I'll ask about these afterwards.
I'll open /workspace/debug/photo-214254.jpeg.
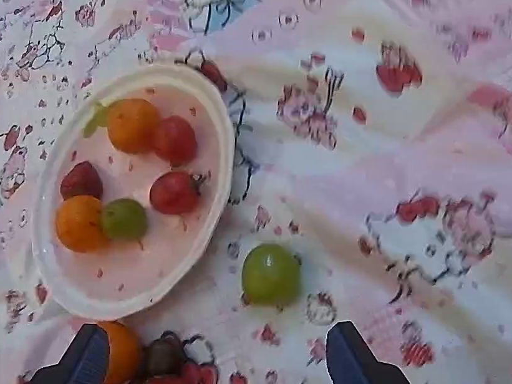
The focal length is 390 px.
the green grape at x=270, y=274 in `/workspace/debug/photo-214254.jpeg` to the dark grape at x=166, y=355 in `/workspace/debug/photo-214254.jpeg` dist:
8.8 centimeters.
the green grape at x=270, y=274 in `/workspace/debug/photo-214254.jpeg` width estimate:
3.1 centimeters.
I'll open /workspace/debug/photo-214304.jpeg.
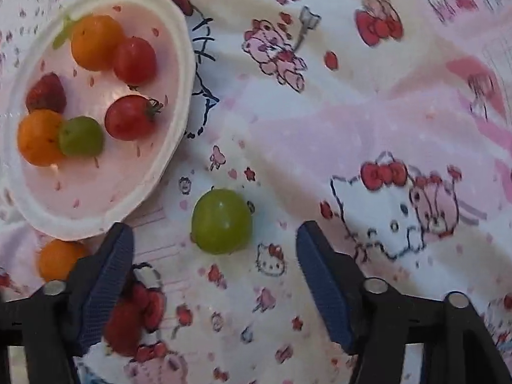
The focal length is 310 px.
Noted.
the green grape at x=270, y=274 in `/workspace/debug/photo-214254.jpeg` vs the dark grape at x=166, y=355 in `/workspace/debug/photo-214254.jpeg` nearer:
The green grape.
